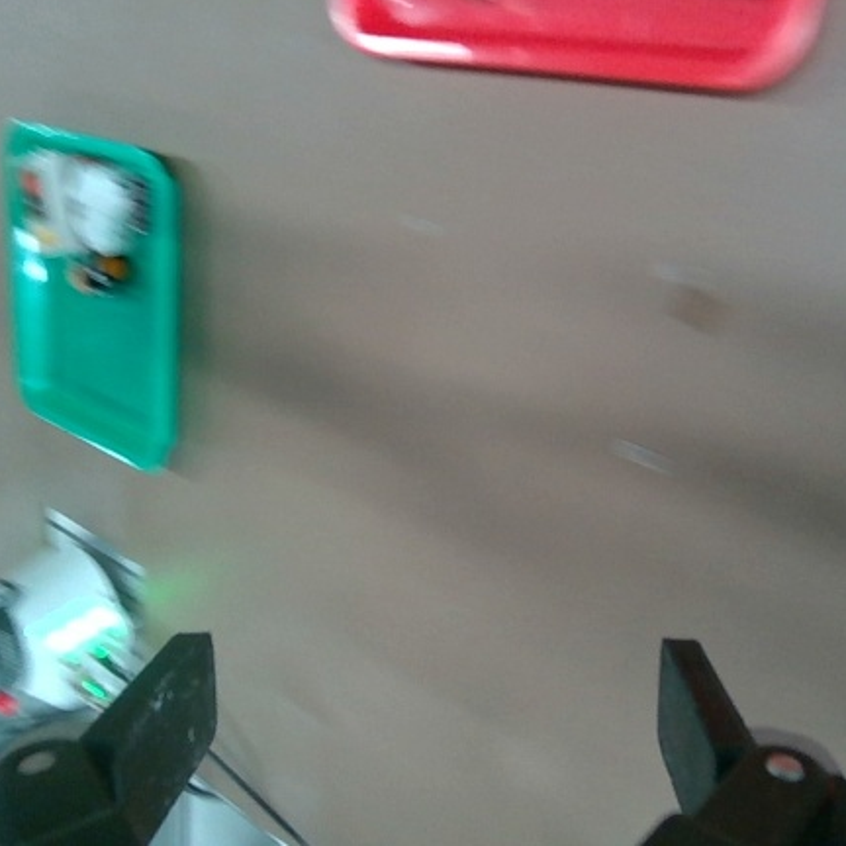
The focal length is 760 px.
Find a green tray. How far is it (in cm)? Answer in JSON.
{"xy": [94, 355], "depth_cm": 85.2}
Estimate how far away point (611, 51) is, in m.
0.483
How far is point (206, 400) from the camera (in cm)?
77.8
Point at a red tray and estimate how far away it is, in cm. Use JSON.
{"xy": [617, 12], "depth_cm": 48.0}
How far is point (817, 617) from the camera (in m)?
0.499
